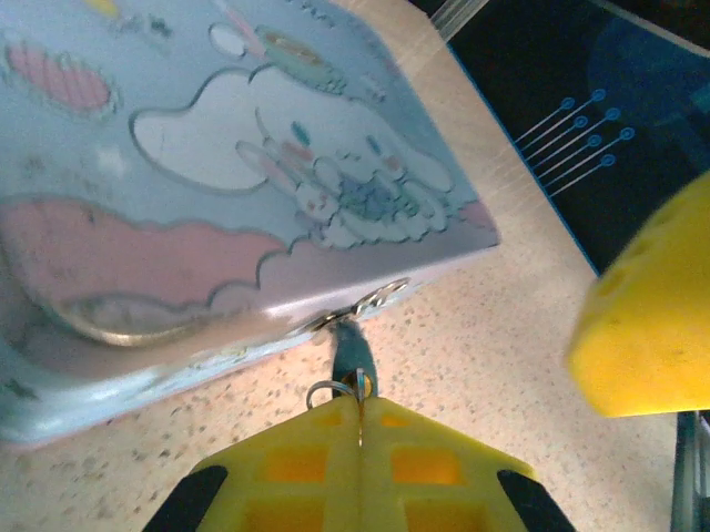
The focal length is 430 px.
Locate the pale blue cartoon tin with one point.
(223,188)

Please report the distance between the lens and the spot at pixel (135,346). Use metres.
Approximately 0.063m.

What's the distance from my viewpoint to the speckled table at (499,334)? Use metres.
Approximately 0.311m.

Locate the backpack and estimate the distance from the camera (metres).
Not in view.

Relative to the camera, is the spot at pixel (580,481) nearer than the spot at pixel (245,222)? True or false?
False.

